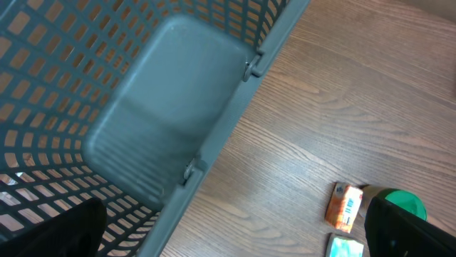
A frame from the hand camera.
(1) am i left of the green round cap seen at (402, 198)
a) Yes
b) No
Solution: a)
(2) Does the basket seen at (132, 75) sit on the left-hand side of the gripper in this picture?
a) No
b) Yes
Solution: b)
(3) Robot, how far forward along the gripper's pointing direction is the basket seen at (132, 75) from your fingertips?
a) 24.9 in
b) 15.5 in
Solution: b)
(4) What is the projected distance from the fingertips to the green round cap seen at (402, 198) along the approach direction?
a) 7.7 in
b) 4.4 in
Solution: a)
